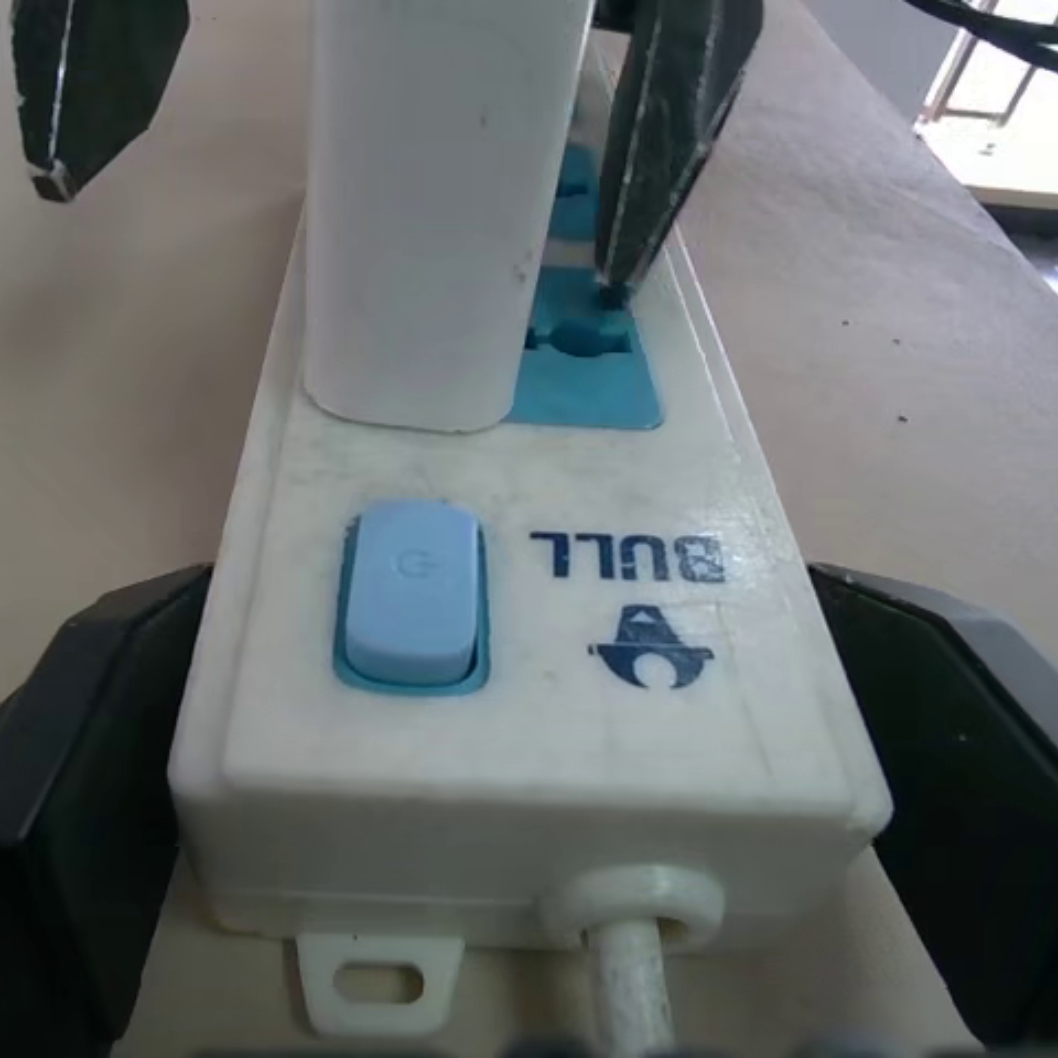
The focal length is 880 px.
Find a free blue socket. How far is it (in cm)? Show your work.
Position in the image: (411, 600)
Opposite edges: (347, 594), (479, 594)
Span in the image = 479 − 347 = 132 px
True span ≈ 1.1 cm
Depth = focal length × true span ÷ span in the image = 880 × 1.1 ÷ 132 = 7.3 cm
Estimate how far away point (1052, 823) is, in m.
0.06
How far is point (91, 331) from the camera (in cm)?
14.3
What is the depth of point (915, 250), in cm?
19.2
